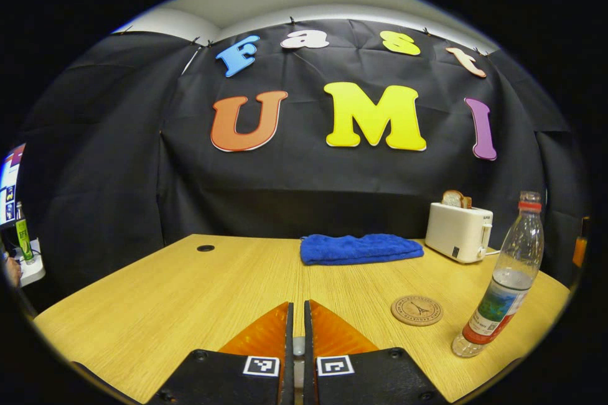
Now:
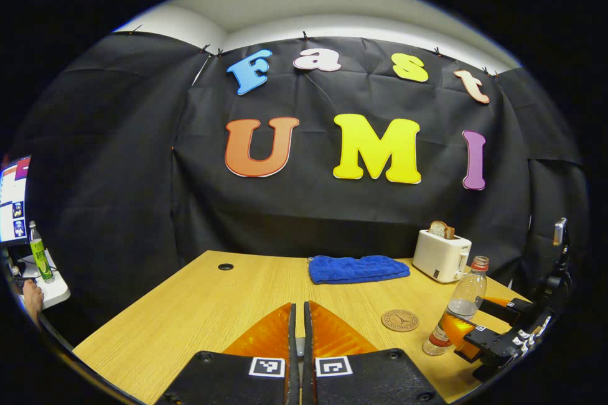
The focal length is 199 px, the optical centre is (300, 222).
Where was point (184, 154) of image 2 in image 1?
[171, 136]
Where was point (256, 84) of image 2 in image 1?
[243, 65]
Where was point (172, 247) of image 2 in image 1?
[157, 232]
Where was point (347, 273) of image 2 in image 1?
[346, 252]
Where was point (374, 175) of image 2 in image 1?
[372, 141]
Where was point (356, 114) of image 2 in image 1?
[348, 82]
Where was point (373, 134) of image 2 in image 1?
[368, 100]
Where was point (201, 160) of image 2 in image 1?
[188, 139]
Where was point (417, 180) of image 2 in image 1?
[422, 146]
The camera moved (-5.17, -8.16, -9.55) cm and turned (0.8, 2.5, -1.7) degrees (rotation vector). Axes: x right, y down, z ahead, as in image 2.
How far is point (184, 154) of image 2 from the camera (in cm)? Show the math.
Same point in image 1: (171, 136)
Lens distortion: too large to triangulate
Depth by eye ≈ 71.6 cm
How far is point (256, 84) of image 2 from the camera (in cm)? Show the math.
Same point in image 1: (243, 65)
Lens distortion: too large to triangulate
Depth by eye ≈ 69.1 cm
